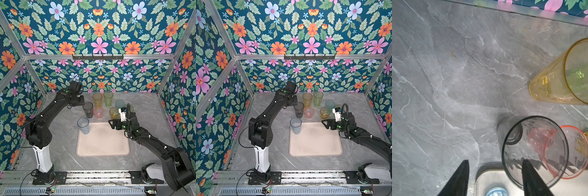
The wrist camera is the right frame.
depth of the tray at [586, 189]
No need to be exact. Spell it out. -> eleven inches
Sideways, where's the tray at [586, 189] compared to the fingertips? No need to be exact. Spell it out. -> nine inches right
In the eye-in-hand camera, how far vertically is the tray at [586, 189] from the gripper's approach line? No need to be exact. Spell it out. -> nine inches down
